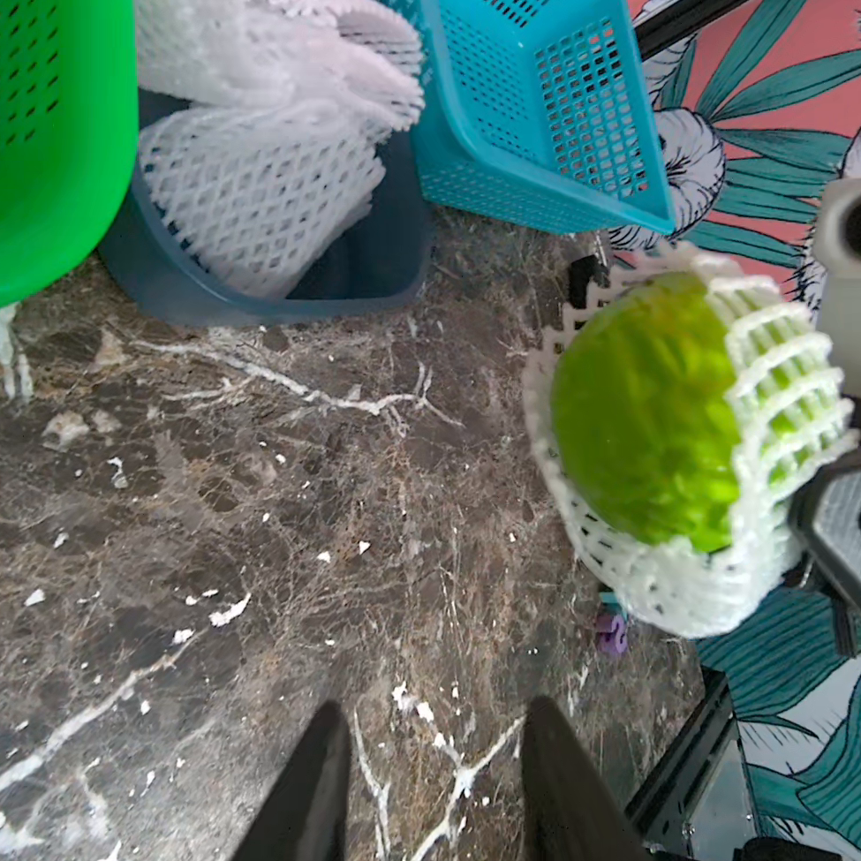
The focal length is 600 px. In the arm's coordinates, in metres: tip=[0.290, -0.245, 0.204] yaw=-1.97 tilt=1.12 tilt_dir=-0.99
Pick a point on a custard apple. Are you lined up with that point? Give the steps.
Custard apple: pixel (639, 419)
Spot straight below the gripper: (34, 682)
Gap right in the picture ≈ 0.057 m
Gap up in the picture ≈ 0.060 m
Picture right, in the arm's axes = (cos(yaw), sin(yaw)) = (cos(-1.97), sin(-1.97)) = (-0.389, -0.921)
Picture up, in the arm's axes = (-sin(yaw), cos(yaw)) = (0.921, -0.389)
Move = gap right × picture right + gap up × picture up = 0.057 × (-0.389, -0.921) + 0.060 × (0.921, -0.389) = (0.033, -0.076) m
New position = tip + move = (0.290, -0.245) + (0.033, -0.076) = (0.323, -0.321) m
Distance to move = √(0.033² + (-0.076)²) = 0.083 m
Lined up (within 0.02 m)? 0.083 ≥ 0.02, so no
